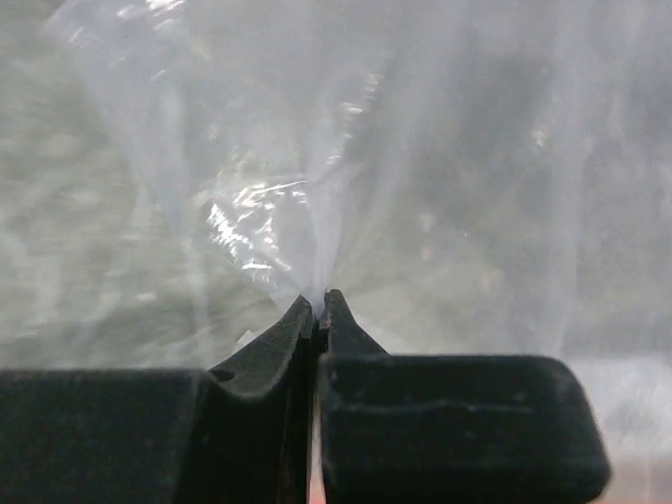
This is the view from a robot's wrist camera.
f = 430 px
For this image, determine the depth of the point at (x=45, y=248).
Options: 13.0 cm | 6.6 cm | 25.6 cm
25.6 cm
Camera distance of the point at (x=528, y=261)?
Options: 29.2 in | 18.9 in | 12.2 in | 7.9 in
7.9 in
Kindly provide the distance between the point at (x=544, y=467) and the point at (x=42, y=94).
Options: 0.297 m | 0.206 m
0.297 m
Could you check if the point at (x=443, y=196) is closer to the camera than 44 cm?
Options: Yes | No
Yes
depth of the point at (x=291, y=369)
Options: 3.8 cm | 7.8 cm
7.8 cm
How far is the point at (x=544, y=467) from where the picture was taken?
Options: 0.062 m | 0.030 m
0.030 m
